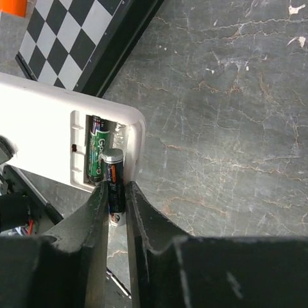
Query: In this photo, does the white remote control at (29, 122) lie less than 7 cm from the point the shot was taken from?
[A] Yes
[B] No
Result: B
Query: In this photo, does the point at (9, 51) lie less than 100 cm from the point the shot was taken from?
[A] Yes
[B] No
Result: A
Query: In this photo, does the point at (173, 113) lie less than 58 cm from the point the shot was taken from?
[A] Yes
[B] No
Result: A
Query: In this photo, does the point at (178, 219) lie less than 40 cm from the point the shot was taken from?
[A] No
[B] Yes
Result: B
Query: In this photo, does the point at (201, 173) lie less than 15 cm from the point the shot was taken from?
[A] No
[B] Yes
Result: A
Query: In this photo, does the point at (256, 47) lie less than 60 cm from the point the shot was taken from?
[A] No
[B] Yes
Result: B
